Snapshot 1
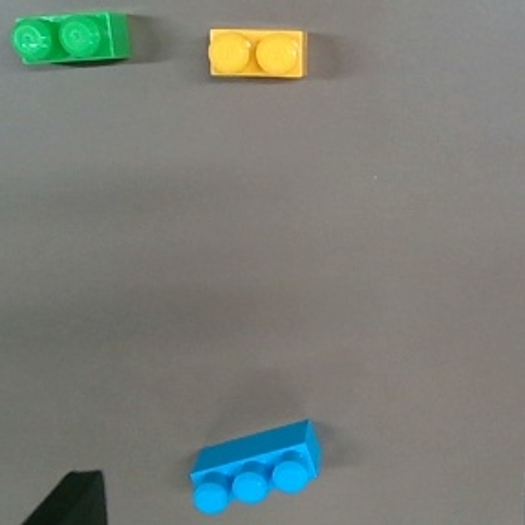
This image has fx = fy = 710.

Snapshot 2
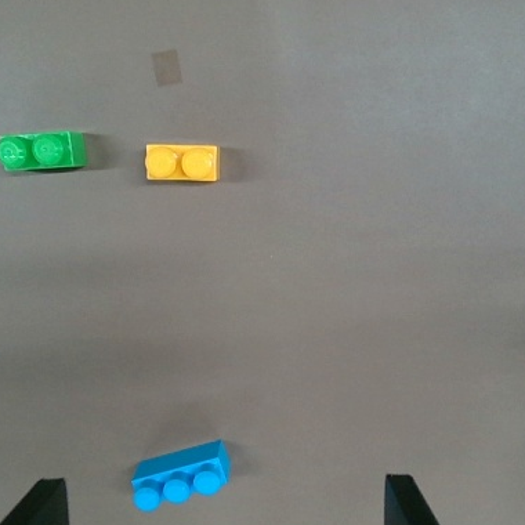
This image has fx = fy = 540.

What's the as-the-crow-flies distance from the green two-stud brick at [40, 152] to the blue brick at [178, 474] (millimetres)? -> 337
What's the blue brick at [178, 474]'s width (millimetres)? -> 52
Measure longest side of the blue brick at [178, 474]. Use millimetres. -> 101
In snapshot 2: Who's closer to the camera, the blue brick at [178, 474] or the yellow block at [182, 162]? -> yellow block
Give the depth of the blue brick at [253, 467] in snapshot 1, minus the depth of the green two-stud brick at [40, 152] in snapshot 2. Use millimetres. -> 93
